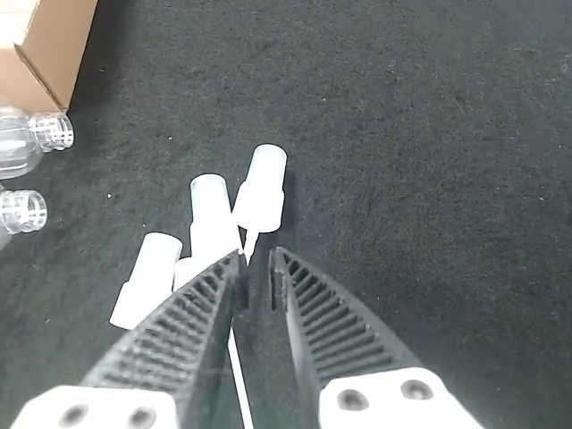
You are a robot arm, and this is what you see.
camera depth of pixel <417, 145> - 9.0in.
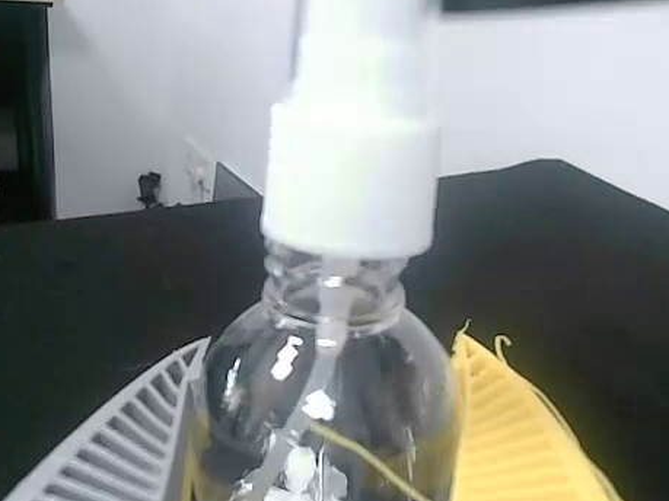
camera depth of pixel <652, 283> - 23.4in.
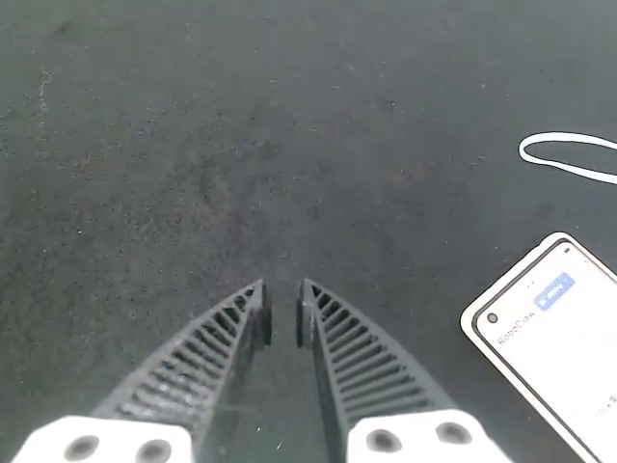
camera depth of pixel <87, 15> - 11.8in.
